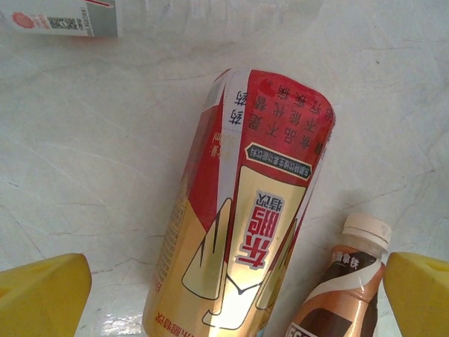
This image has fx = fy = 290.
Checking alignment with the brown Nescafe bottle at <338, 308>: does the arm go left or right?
right

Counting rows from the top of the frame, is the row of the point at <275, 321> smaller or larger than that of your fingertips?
Larger

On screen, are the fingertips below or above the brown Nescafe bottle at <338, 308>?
Above

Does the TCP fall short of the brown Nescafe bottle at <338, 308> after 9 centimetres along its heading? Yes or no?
No

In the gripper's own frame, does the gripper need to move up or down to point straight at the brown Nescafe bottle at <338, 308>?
Down

